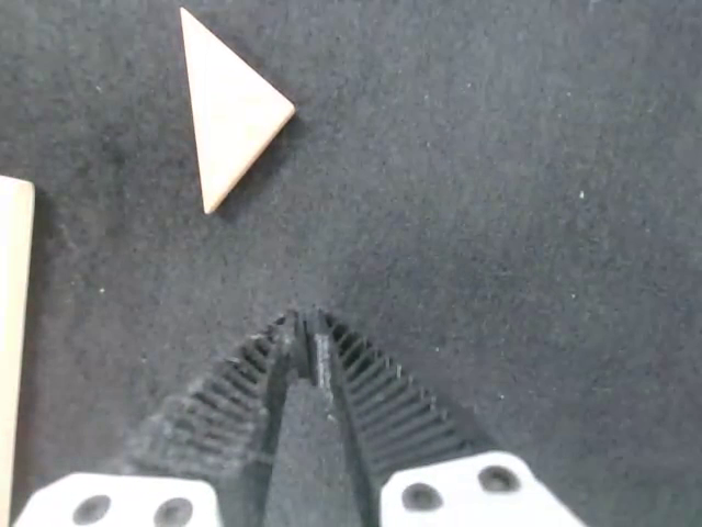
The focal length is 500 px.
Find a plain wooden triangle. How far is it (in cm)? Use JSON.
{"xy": [225, 110], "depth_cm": 12.1}
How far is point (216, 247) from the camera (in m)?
0.134
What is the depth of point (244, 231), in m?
0.134
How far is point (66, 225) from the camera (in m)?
0.132
